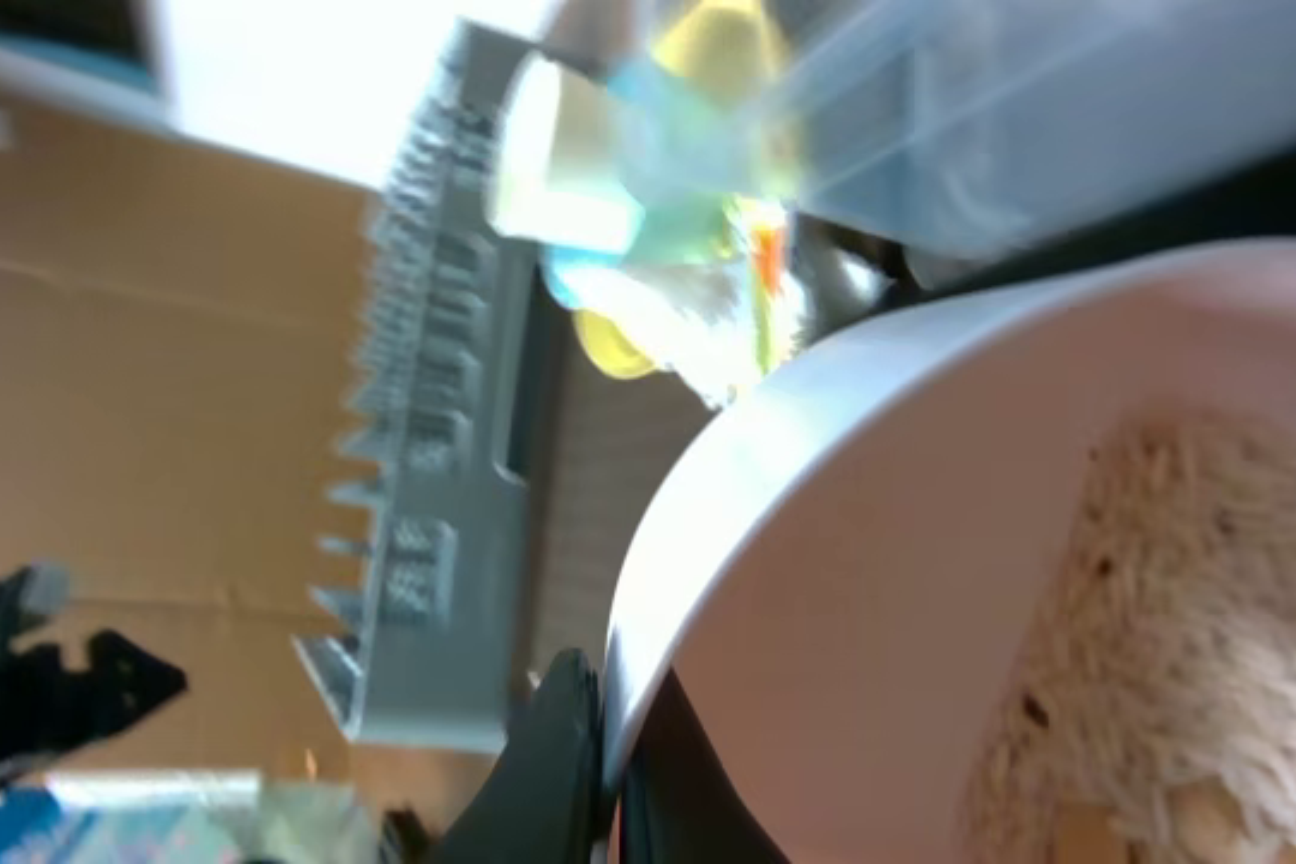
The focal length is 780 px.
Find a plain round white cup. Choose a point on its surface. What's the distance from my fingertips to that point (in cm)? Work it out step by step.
Where the fingertips would meet: at (598, 714), depth: about 9.5 cm
Plain round white cup: at (562, 202), depth: about 32.7 cm
Forward = object depth - fingertip depth = 32.7 - 9.5 = 23.2 cm
Right of the fingertips: about -1.5 cm
Down from the fingertips: about -13.0 cm
Distance = sqrt(forward^2 + right^2 + down^2) = sqrt(23.2^2 + (-1.5)^2 + (-13.0)^2) = 26.6 cm
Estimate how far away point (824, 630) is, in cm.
12.3
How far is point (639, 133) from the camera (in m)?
0.330
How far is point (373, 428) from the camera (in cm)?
81.7
